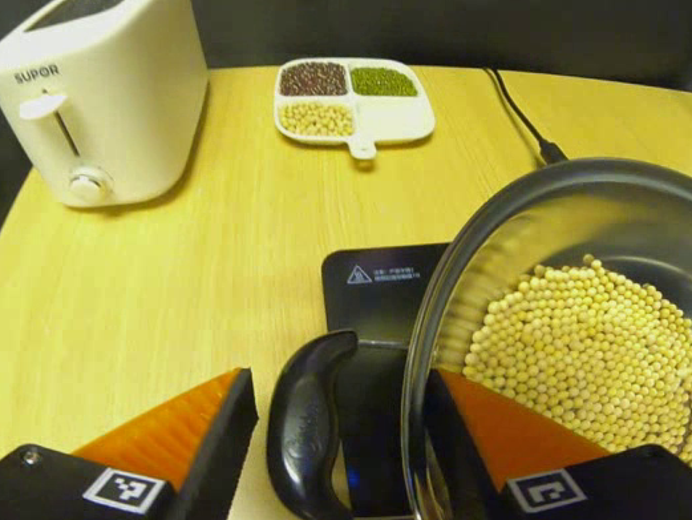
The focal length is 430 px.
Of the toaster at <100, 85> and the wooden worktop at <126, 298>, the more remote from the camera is the wooden worktop.
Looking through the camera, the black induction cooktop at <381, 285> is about 23 cm away.
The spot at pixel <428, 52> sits 42 cm from the camera.
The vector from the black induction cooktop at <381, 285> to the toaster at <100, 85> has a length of 20 cm.
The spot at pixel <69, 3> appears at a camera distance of 22 cm.
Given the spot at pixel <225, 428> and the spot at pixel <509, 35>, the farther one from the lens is the spot at pixel <509, 35>.
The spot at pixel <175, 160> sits 28 cm from the camera.
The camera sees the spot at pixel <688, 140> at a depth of 42 cm.
